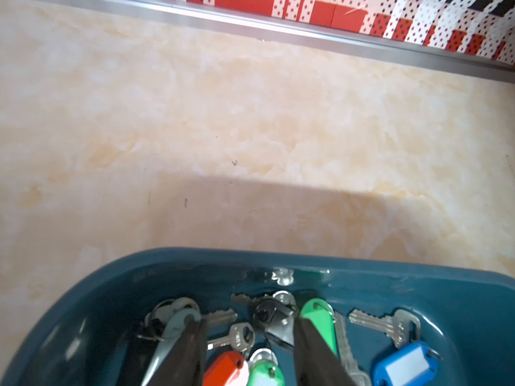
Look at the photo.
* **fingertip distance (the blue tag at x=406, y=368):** 0.126 m.
